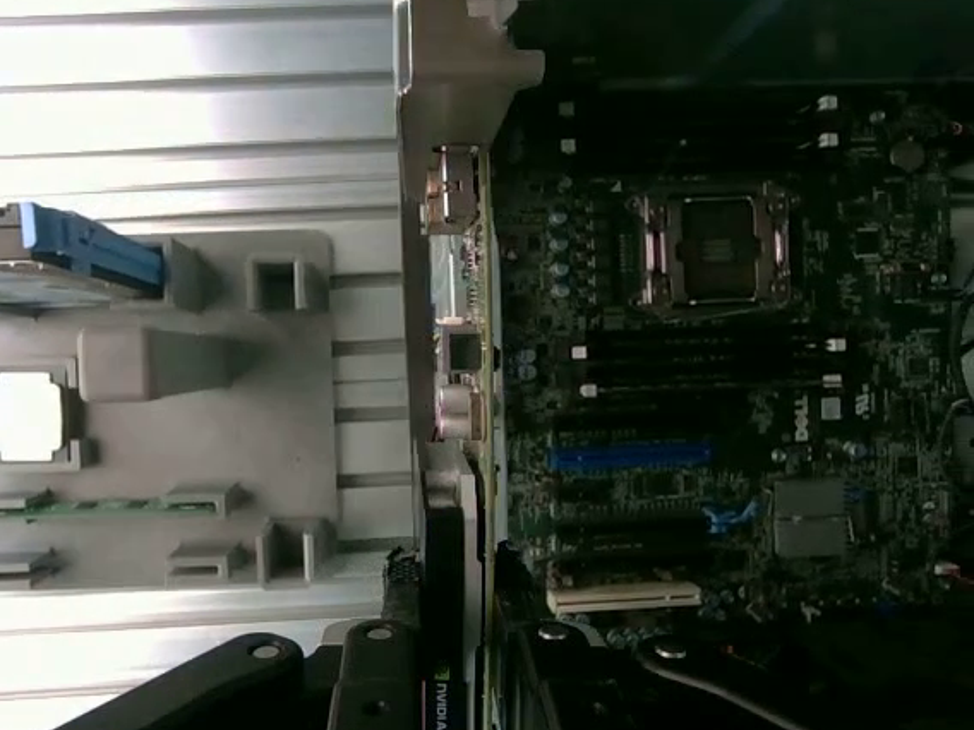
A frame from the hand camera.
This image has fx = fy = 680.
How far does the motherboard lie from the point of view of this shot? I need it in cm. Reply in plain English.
The camera depth at the motherboard is 38.7 cm.
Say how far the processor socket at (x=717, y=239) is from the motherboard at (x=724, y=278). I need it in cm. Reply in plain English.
In the real scene, the processor socket at (x=717, y=239) and the motherboard at (x=724, y=278) are separated by 2.3 cm, point to point.
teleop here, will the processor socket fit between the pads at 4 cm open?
no
